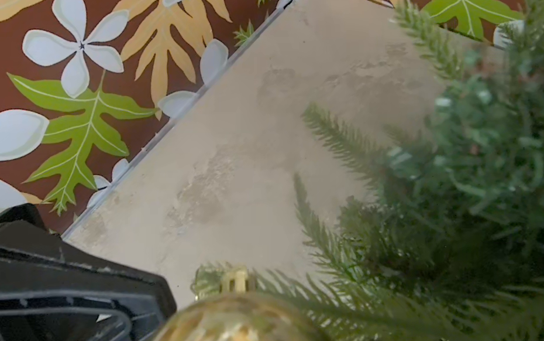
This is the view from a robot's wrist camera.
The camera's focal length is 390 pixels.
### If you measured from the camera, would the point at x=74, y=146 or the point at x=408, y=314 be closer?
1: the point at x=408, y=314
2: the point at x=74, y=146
1

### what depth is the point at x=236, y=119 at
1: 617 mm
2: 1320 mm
1

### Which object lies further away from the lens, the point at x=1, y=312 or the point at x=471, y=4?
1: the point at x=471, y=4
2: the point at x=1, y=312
1

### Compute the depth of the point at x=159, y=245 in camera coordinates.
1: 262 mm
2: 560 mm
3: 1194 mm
2

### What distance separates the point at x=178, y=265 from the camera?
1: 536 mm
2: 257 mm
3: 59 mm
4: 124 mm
1

